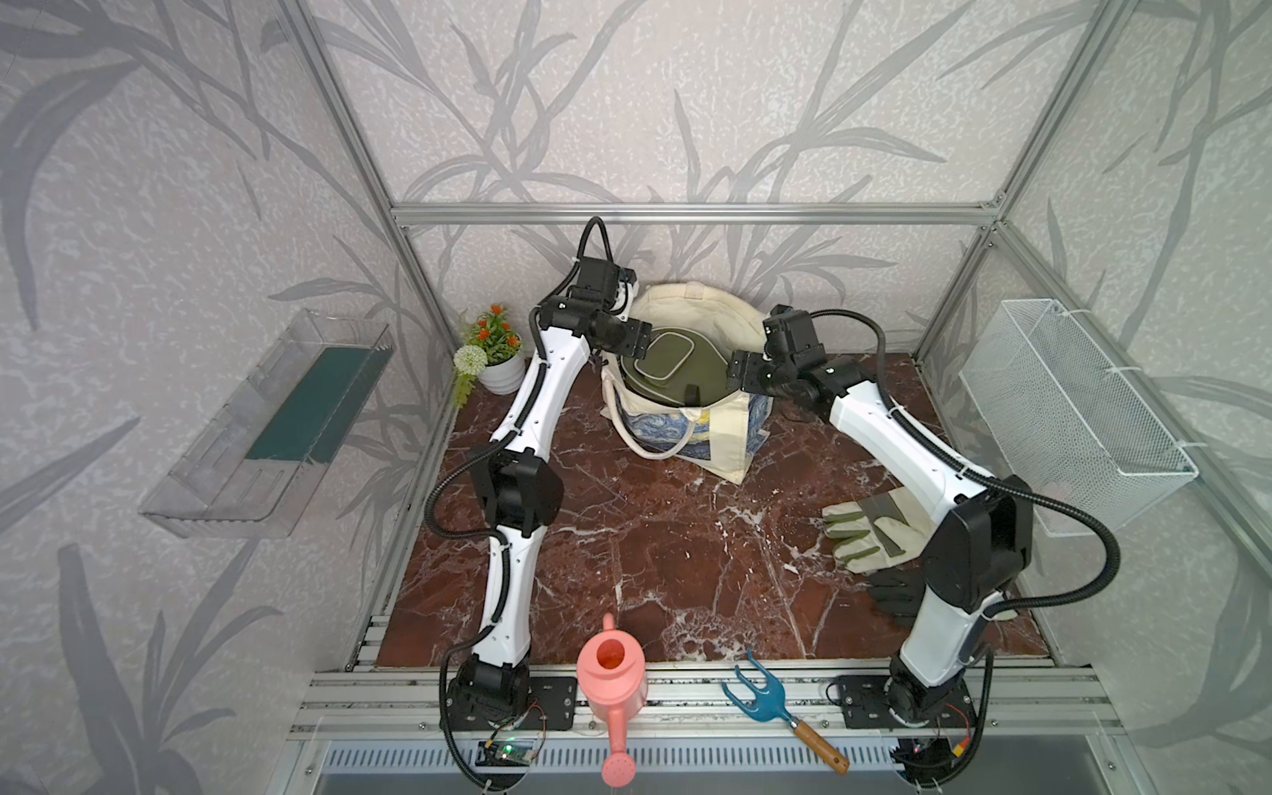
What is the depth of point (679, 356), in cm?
97.3
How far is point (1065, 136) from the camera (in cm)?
82.8
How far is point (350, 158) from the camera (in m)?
0.855
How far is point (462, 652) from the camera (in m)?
0.660
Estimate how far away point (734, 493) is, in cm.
99.0
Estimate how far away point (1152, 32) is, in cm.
68.6
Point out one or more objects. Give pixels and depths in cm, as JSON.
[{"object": "aluminium front rail", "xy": [1061, 695], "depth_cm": 76.9}, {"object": "pink watering can", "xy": [613, 682], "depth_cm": 66.9}]
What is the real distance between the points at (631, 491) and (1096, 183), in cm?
95.0
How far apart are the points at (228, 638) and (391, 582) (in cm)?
27.1
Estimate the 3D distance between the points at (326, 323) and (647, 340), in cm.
51.7
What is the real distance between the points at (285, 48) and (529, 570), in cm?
84.4
